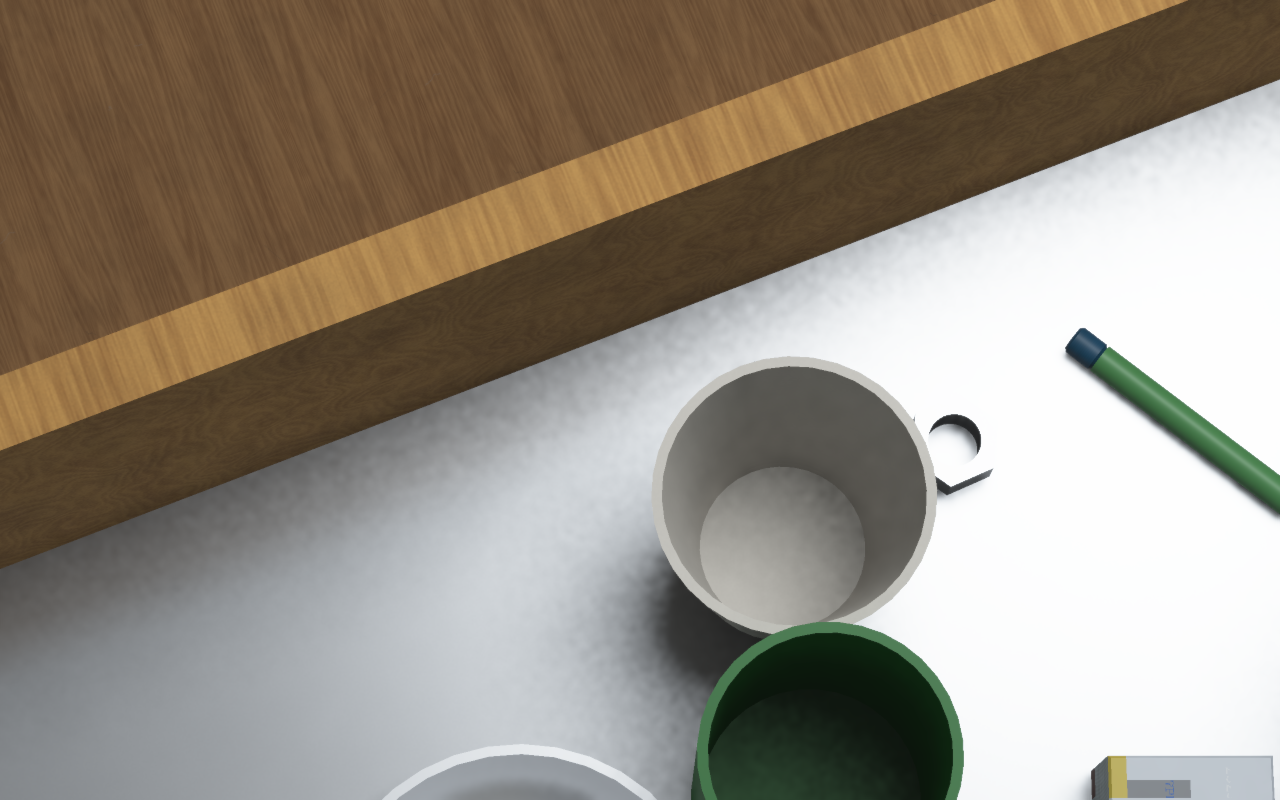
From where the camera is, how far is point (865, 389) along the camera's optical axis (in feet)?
3.071

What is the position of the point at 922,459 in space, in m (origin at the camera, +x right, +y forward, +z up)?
(0.081, 0.930, -0.017)

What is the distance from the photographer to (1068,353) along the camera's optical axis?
1018mm

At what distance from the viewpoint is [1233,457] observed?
1005 millimetres

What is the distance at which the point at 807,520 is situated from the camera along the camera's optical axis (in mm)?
1007

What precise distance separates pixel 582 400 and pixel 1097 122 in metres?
0.182

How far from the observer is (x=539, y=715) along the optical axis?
996 mm

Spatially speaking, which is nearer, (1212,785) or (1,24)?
(1212,785)

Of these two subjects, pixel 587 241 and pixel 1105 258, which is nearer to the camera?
pixel 587 241

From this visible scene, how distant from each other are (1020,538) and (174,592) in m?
0.263

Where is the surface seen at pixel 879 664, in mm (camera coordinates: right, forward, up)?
(68, 920, -75)

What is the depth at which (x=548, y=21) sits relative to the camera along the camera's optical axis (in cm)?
197.3

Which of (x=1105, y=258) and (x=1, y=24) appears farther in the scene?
(x=1, y=24)

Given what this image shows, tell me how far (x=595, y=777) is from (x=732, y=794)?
45 millimetres

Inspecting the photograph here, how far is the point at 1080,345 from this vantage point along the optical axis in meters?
1.014

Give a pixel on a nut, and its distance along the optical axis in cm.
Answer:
(978,429), 100.4 cm

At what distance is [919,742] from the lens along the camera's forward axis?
95.9cm

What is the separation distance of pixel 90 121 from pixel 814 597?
1057 millimetres
